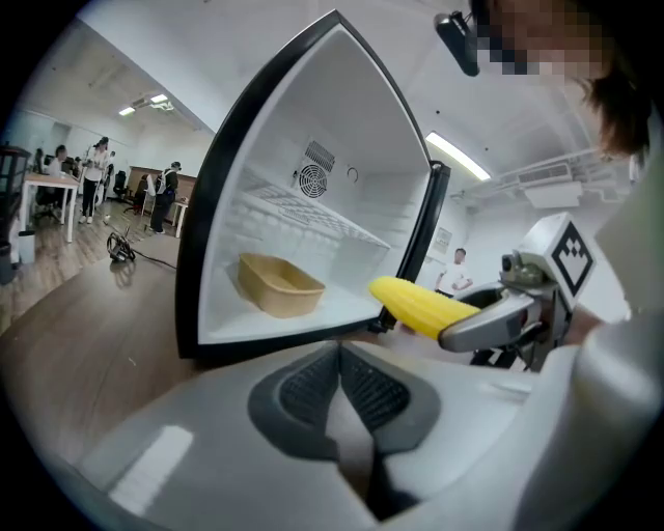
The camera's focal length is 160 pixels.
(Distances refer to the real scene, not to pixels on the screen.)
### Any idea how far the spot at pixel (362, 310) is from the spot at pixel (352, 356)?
Roughly 30.2 centimetres.

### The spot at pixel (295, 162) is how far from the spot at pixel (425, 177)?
Roughly 33.9 centimetres.

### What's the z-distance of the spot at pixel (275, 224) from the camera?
Roughly 35.4 centimetres.

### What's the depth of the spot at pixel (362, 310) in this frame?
Roughly 37.9 centimetres.

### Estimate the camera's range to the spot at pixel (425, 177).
Roughly 35.5 centimetres.

